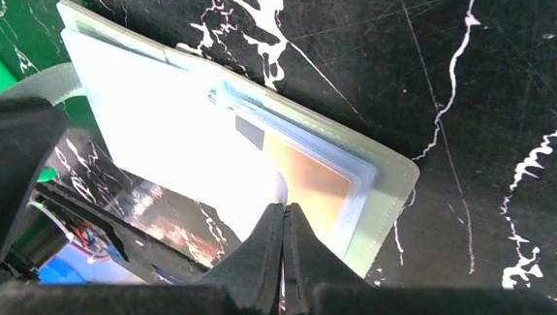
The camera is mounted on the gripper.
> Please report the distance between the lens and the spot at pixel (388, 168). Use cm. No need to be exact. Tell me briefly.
Roughly 14 cm.
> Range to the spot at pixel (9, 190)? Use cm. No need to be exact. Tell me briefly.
19 cm from the camera.
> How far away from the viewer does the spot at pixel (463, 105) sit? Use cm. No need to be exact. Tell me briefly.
It's roughly 11 cm from the lens.
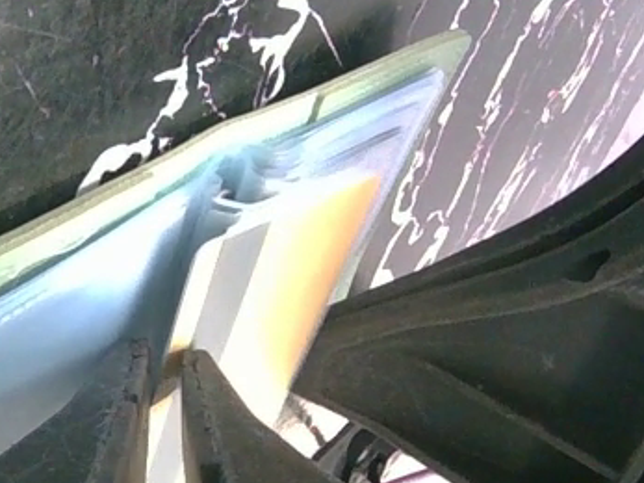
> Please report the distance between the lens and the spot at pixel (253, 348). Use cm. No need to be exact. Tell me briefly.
Roughly 18 cm.
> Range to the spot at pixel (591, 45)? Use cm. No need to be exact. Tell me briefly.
37 cm from the camera.
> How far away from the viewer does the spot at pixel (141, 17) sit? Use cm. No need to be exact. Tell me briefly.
It's roughly 11 cm from the lens.
